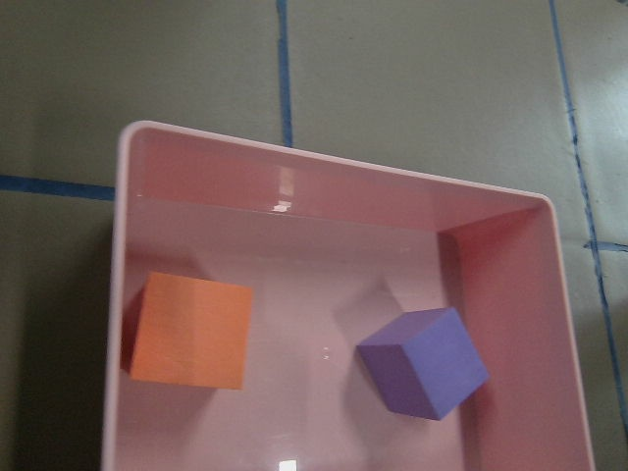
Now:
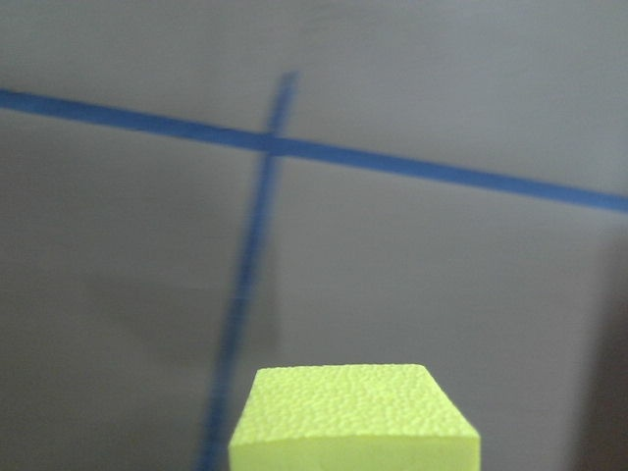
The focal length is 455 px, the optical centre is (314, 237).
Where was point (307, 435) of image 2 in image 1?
moved
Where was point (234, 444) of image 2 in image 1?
moved
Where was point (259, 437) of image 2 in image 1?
moved
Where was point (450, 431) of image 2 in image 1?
moved
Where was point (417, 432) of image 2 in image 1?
moved
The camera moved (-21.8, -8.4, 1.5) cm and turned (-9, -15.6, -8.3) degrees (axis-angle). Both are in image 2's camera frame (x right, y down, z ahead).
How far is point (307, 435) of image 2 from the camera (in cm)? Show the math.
Same point in image 1: it moved, so can't triangulate
Depth by eye ≈ 9.2 cm
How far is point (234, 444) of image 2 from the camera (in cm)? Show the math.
Same point in image 1: it moved, so can't triangulate
Depth by eye ≈ 9.0 cm
